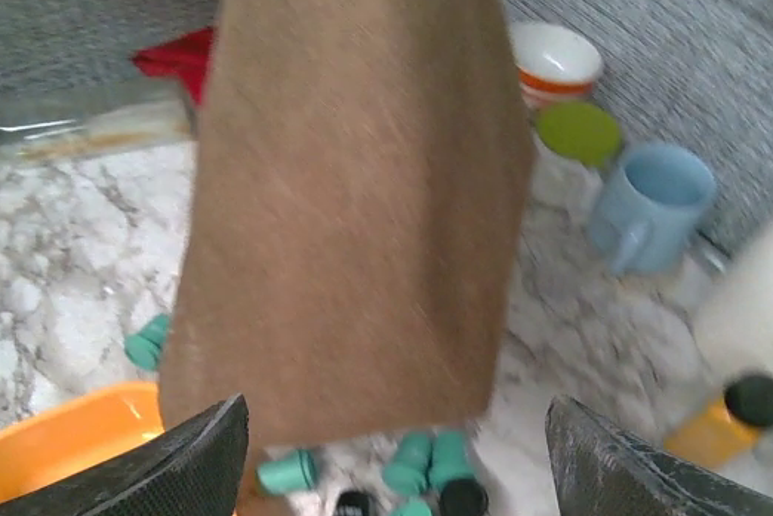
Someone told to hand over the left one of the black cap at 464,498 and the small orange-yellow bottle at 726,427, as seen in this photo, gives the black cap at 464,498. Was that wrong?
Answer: no
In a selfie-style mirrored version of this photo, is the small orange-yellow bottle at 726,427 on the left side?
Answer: yes
